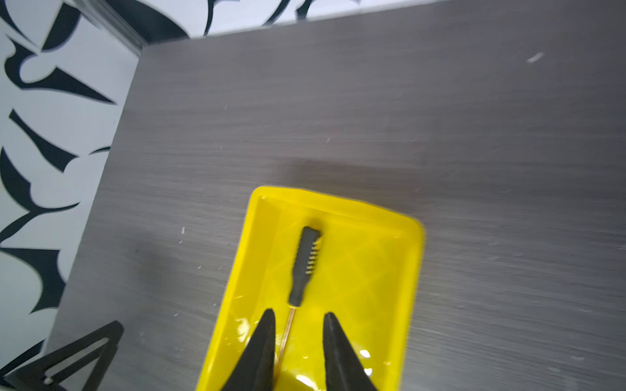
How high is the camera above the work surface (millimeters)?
The camera is at 290 mm.

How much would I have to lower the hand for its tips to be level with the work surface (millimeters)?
I'd estimate 192 mm.

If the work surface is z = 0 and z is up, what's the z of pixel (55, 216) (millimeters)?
It's 32 mm up.

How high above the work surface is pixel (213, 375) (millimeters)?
It's 69 mm up.

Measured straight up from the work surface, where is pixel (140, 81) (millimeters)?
It's 0 mm up.

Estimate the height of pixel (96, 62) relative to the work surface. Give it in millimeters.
Its height is 61 mm.

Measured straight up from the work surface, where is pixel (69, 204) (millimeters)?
Its height is 18 mm.

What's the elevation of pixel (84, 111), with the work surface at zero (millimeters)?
Its height is 50 mm.

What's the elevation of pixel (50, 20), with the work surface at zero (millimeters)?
Its height is 136 mm.

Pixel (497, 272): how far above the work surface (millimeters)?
Its height is 0 mm.

